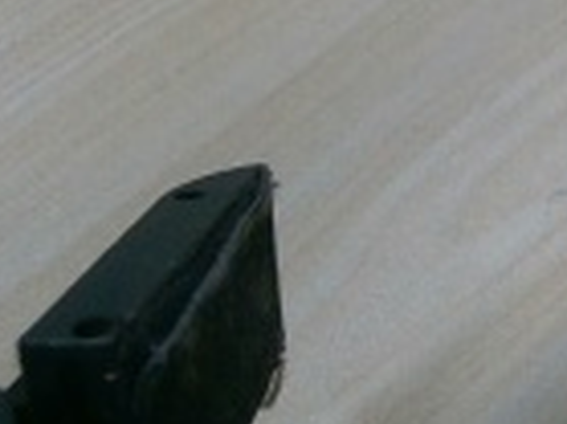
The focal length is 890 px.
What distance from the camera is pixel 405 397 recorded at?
13.4 centimetres

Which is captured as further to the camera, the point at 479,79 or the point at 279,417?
the point at 479,79

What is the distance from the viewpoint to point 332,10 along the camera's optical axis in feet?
0.562

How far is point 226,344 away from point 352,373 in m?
0.054

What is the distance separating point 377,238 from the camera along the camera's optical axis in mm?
147

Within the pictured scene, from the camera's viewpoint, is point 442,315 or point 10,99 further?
point 10,99

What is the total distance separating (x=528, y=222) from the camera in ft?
0.471

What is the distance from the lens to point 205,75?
0.168m

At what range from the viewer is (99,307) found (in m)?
0.075

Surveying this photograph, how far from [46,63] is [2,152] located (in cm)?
1.9

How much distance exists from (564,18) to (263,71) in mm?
58

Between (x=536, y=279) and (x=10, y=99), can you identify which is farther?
(x=10, y=99)

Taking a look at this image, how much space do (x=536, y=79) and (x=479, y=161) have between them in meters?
0.021

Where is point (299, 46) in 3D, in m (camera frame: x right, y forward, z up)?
(0.004, 0.168, 0.031)

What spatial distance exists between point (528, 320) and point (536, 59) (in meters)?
0.052

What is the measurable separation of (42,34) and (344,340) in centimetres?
8.5

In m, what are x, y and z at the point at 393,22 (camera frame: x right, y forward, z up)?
(0.021, 0.168, 0.036)

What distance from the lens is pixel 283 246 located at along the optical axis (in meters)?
0.149

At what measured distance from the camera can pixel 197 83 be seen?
0.168m

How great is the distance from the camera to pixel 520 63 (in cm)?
15.9

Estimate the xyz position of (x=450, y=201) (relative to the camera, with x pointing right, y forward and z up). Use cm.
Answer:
(2.8, 14.8, 0.2)
